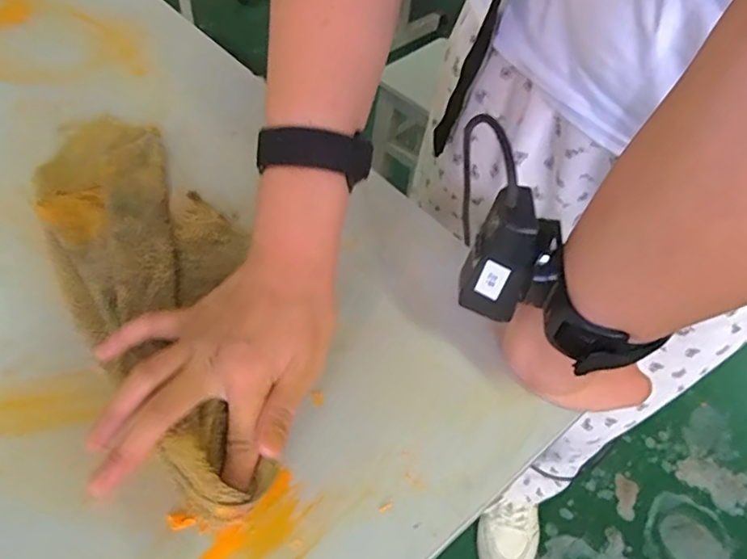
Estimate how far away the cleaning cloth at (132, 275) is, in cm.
39.5
